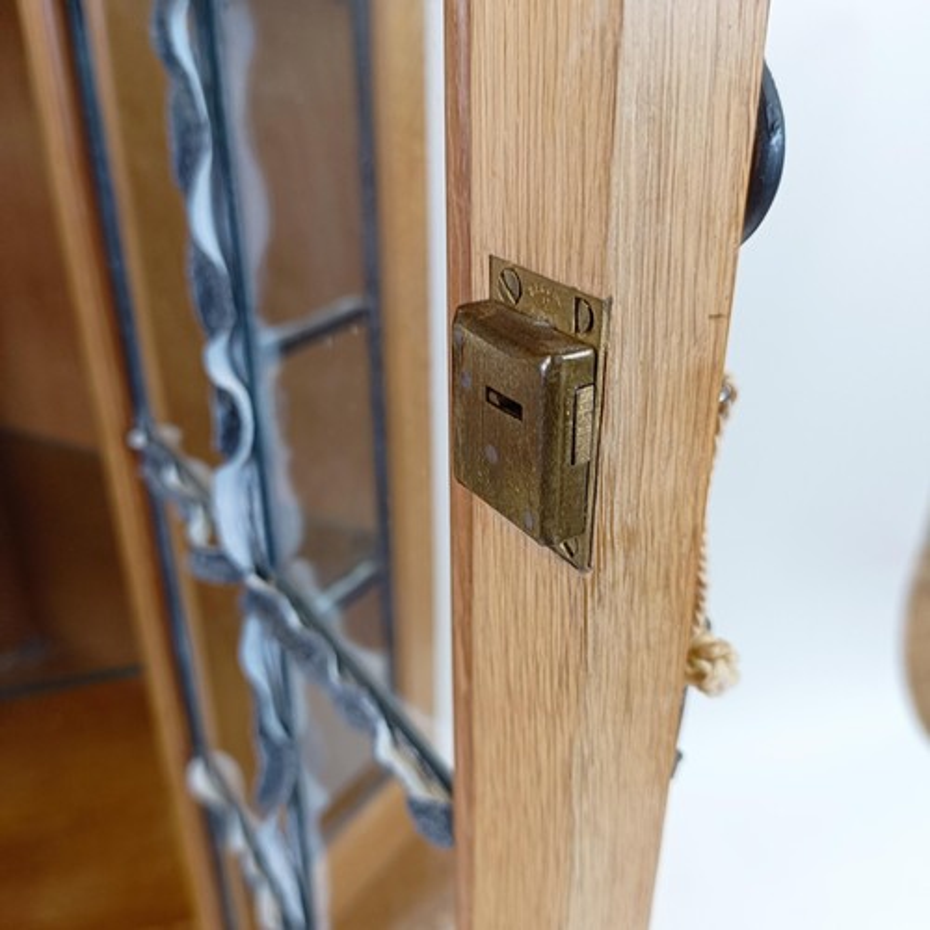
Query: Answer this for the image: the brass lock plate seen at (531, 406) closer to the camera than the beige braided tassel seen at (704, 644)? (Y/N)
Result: Y
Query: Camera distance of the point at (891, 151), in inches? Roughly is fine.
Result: 16 in
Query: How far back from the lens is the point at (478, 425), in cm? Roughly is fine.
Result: 32 cm
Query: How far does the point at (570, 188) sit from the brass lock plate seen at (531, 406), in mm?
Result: 44 mm
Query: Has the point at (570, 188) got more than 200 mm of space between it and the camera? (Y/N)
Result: Y
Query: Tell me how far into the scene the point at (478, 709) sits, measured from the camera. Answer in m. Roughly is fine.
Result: 0.37 m
